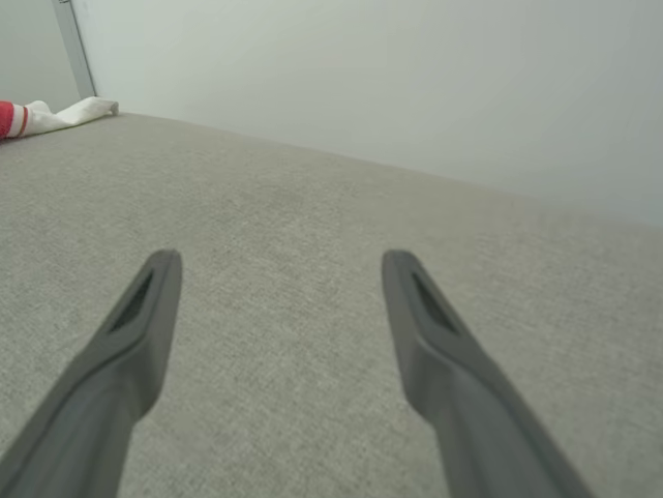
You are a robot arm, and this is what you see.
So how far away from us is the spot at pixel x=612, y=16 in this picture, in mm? 412
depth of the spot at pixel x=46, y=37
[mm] 781
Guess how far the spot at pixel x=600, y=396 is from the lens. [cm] 18.2
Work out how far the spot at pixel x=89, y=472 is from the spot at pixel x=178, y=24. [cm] 73.0
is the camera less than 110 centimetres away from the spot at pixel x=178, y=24 Yes.
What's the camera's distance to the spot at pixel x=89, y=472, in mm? 62
